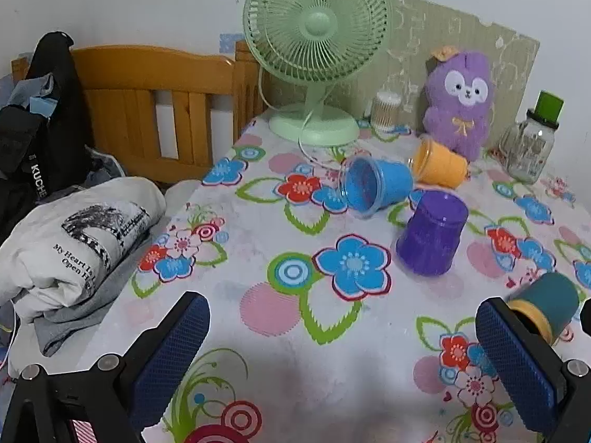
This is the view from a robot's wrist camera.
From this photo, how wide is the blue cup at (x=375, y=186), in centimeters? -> ~9.3 centimeters
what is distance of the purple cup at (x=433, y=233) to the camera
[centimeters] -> ~31.1 centimeters
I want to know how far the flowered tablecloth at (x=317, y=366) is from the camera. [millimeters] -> ~242 millimeters
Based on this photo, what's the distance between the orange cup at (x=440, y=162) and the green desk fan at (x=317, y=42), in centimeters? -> ~25.5 centimeters
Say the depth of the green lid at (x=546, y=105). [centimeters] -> ~50.1 centimeters
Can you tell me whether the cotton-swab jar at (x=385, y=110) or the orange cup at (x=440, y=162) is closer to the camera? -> the orange cup
